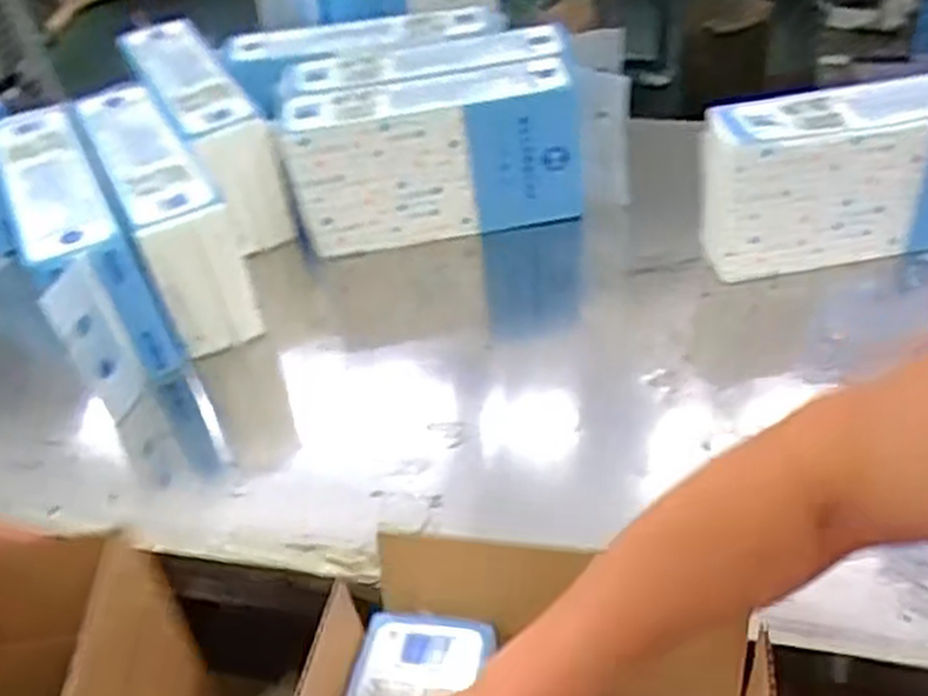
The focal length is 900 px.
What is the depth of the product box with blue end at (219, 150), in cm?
103.6
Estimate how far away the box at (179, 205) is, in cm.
94.3
